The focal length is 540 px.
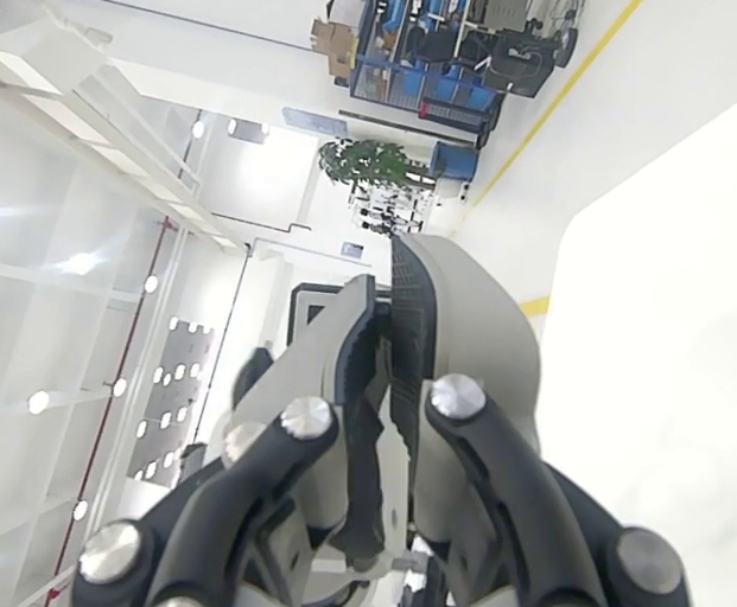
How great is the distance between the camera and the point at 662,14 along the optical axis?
215.6 cm

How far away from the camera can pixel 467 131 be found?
528.2 cm

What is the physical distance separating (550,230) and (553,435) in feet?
8.29

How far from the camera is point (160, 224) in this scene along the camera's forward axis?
712.1cm

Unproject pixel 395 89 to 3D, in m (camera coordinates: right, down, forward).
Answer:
(0.270, -2.081, 4.959)

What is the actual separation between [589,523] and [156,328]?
7474 mm

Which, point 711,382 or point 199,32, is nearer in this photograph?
point 711,382

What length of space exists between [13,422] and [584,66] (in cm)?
605.1

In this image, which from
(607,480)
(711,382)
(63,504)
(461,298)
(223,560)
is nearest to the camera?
(223,560)

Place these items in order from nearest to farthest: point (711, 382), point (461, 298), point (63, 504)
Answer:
point (461, 298), point (711, 382), point (63, 504)

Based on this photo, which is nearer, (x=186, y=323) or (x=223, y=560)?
(x=223, y=560)

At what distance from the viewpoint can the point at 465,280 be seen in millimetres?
112

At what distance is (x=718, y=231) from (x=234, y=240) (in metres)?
7.06

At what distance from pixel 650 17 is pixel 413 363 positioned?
2.82m

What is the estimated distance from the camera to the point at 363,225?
6786 mm

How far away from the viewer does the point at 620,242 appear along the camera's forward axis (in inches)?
23.26

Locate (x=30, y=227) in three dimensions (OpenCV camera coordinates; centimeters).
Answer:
(-322.1, -75.5, 507.0)

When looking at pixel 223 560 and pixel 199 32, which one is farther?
pixel 199 32

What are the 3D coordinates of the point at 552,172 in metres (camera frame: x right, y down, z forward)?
(1.134, -0.818, 3.170)

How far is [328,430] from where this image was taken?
0.09 m

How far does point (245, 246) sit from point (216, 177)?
99.2 cm

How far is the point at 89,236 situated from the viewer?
5.90 meters

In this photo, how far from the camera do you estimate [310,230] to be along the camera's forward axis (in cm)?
693.5
